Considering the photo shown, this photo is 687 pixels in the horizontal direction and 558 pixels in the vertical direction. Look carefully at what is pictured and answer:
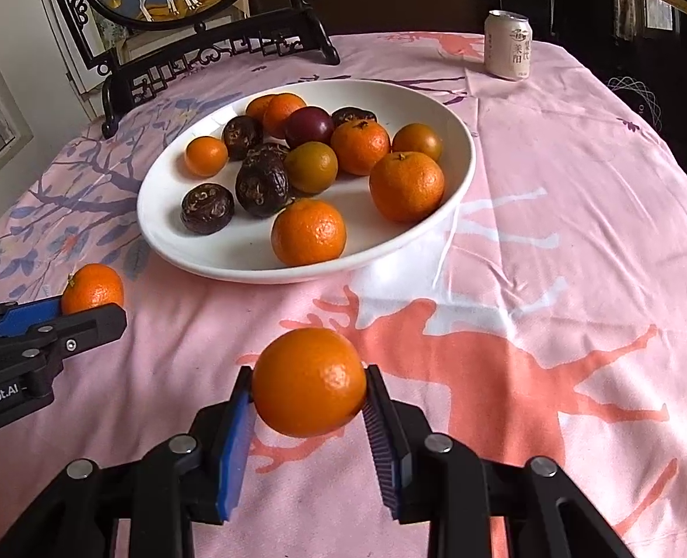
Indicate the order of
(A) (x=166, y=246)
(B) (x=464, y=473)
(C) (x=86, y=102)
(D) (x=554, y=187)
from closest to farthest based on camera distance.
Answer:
1. (B) (x=464, y=473)
2. (A) (x=166, y=246)
3. (D) (x=554, y=187)
4. (C) (x=86, y=102)

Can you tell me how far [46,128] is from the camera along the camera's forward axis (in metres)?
0.93

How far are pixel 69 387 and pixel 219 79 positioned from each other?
1.675ft

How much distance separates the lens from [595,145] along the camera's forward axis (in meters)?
0.26

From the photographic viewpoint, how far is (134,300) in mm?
215

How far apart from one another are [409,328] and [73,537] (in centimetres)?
16.5

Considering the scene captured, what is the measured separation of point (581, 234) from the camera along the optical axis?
0.20 metres

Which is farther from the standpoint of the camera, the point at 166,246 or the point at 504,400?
the point at 166,246

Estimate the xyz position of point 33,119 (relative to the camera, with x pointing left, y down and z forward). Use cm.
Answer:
(113.7, -61.2, 86.3)

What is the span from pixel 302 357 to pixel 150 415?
119mm

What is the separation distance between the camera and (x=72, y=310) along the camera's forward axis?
13.8 centimetres

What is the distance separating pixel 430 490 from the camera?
0.07 metres

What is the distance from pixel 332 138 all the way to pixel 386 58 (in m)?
0.31

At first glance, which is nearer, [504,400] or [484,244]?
[504,400]

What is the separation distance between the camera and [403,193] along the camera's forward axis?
7.61 inches

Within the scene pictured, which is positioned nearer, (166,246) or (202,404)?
(202,404)

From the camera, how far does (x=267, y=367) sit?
0.337 feet

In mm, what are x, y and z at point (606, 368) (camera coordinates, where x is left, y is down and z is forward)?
(-138, 45, 145)

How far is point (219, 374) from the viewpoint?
176mm

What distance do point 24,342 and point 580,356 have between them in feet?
0.79

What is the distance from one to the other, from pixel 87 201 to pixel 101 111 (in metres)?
1.29

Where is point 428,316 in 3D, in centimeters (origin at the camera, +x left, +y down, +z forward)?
(-4.4, 1.9, 18.3)

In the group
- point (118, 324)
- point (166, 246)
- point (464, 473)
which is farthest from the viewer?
point (166, 246)
